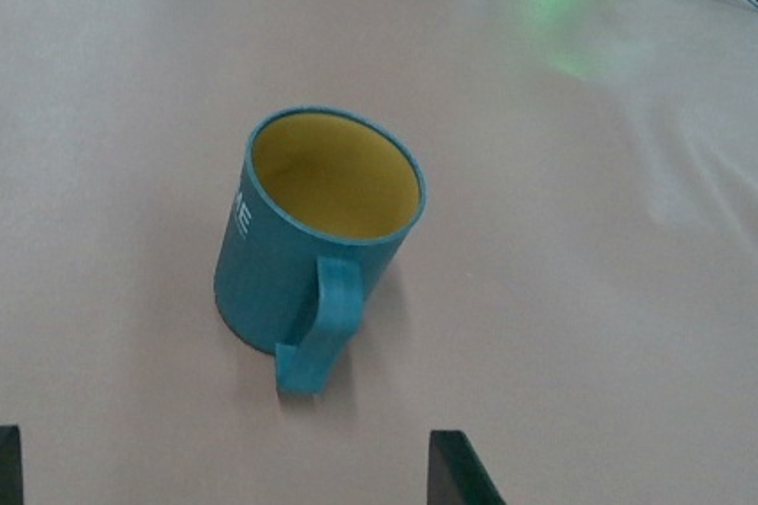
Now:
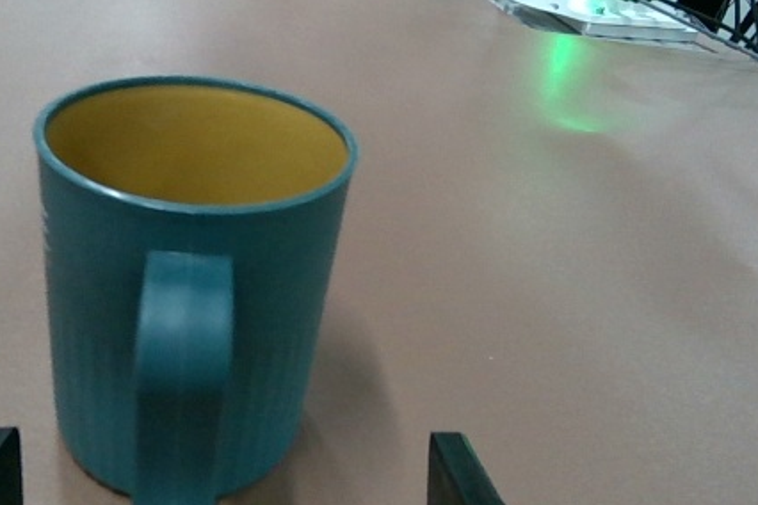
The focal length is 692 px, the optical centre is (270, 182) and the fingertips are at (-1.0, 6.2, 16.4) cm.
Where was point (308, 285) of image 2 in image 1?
[380, 267]
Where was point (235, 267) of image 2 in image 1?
[360, 267]
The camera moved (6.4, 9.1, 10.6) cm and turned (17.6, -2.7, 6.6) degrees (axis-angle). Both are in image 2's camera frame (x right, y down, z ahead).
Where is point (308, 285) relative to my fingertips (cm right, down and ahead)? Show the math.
Same point in image 1: (380, 267)
Lens distortion: small
With the camera's turn undone = (380, 267) rotated by (-17.6, 2.7, -6.6) degrees = (448, 483)
Disparity in y = 483 - 285 = 198 px
Pixels from centre = 483 - 182 = 301 px
Depth = (focal length × move down - pixels from centre × move ahead) / disparity = (692 × 9.1 - 301 × 10.6) / 198 = (6297.2 - 3190.6) / 198 = 3106.6 / 198 = 15.7 cm
Right of the camera = (x - centre x) × depth / focal length = (308 - 270) × 15.7 / 692 = 0.9 cm
Down from the camera = (y - centre y) × depth / focal length = (285 - 182) × 15.7 / 692 = 2.3 cm
From the fingertips = (right, down, depth) - fingertips = (0.9, 2.3, 15.7) - (-1.0, 6.2, 16.4) = (1.9, -3.9, -0.7) cm
Between the fingers? no
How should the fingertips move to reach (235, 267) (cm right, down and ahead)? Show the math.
Same point in image 1: (360, 267)
Lens distortion: small
With the camera's turn undone = (360, 267) rotated by (-17.6, 2.7, -6.6) degrees = (426, 485)
Disparity in y = 485 - 267 = 218 px
Pixels from centre = 485 - 182 = 303 px
Depth = (focal length × move down - pixels from centre × move ahead) / disparity = (692 × 9.1 - 303 × 10.6) / 218 = (6297.2 - 3211.8) / 218 = 3085.4 / 218 = 14.2 cm
Right of the camera = (x - centre x) × depth / focal length = (235 - 270) × 14.2 / 692 = -0.7 cm
Down from the camera = (y - centre y) × depth / focal length = (267 - 182) × 14.2 / 692 = 1.7 cm
From the fingertips = (right, down, depth) - fingertips = (-0.7, 1.7, 14.2) - (-1.0, 6.2, 16.4) = (0.3, -4.5, -2.2) cm
Between the fingers? no
